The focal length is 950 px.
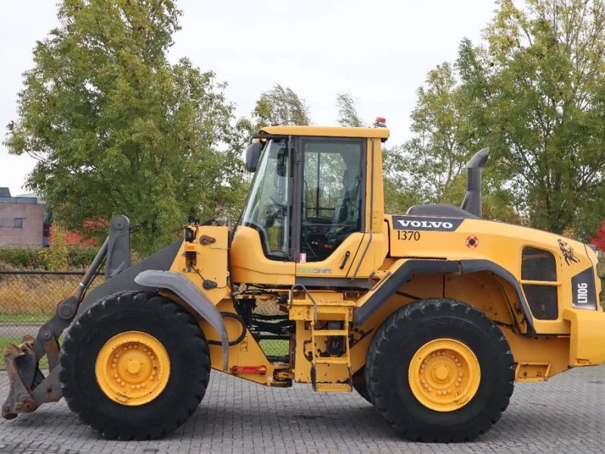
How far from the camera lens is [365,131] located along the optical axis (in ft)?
31.9

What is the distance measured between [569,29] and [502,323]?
48.2ft

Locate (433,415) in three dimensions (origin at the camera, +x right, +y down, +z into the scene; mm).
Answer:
(1275, 1833, 9250)

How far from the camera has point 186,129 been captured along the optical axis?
82.7 ft

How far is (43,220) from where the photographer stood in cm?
7206

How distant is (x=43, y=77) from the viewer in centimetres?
2592

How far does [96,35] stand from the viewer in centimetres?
2592

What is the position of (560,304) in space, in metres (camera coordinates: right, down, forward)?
(2.68, 0.81, 9.92)

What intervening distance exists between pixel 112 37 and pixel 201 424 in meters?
17.3

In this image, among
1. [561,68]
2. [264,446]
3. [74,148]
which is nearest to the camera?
[264,446]

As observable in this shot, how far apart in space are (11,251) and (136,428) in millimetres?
31764

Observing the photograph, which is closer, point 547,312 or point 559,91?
point 547,312

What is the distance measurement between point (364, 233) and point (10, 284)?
11.8m

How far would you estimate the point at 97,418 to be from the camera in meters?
9.02

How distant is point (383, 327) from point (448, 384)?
855 mm

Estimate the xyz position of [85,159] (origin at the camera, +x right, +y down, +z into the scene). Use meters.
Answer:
(-5.79, -1.81, 25.42)

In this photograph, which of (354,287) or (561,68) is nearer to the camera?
(354,287)

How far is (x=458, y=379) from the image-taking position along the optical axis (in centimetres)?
941

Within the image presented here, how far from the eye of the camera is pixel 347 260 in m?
9.69

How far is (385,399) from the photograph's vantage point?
30.2 feet

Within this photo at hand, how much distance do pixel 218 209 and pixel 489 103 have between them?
854 cm

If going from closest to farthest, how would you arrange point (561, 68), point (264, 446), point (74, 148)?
point (264, 446)
point (561, 68)
point (74, 148)
